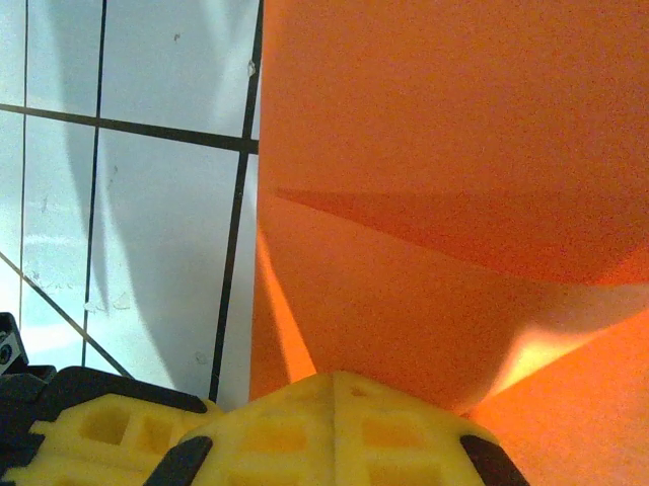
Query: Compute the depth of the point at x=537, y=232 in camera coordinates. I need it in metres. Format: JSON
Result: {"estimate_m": 0.067}
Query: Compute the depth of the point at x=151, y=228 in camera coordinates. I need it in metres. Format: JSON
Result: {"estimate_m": 0.147}
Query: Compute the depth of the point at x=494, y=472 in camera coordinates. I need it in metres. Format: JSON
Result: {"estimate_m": 0.054}
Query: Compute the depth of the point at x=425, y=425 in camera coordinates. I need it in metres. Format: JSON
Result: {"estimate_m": 0.067}
